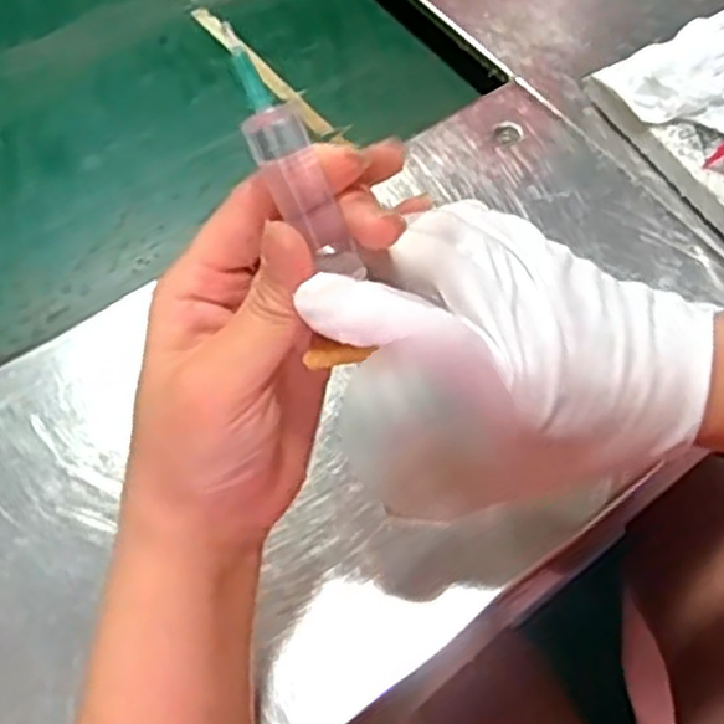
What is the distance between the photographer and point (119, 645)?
311 millimetres

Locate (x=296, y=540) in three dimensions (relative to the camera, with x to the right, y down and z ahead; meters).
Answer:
(-0.025, 0.072, 0.400)

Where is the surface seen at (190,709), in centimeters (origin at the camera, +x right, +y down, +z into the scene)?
(-5.1, 10.6, 31.1)

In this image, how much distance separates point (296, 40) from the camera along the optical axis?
62.1 centimetres

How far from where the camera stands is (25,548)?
429mm

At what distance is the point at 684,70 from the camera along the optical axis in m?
0.49

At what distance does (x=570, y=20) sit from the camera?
22.27 inches

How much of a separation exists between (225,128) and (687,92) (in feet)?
0.93

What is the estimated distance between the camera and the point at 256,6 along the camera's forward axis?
0.64 meters

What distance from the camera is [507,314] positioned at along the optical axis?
0.972 ft

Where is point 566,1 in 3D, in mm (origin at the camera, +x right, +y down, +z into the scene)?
(138, -243, 576)

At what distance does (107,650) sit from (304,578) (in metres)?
0.10

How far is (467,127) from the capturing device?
0.52 m

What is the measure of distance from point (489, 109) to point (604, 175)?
82mm

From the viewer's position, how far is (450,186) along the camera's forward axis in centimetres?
50.8
